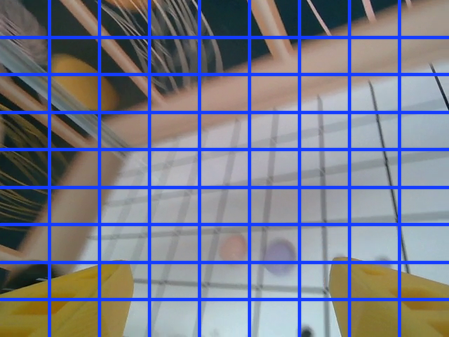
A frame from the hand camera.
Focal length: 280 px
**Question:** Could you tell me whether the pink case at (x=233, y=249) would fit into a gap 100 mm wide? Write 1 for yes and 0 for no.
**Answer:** 1

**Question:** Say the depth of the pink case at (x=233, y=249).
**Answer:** Around 469 mm

